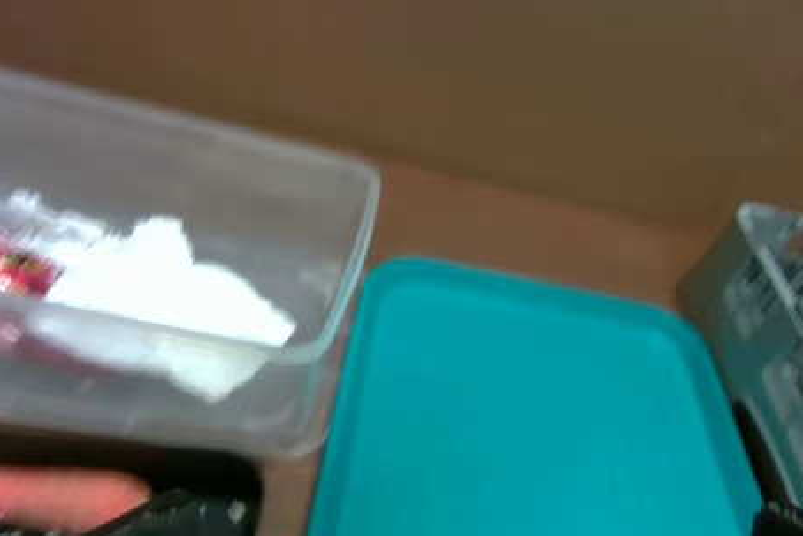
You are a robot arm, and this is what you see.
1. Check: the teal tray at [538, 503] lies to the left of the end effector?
no
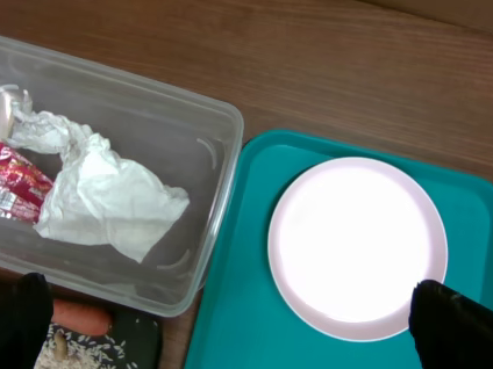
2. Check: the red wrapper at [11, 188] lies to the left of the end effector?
yes
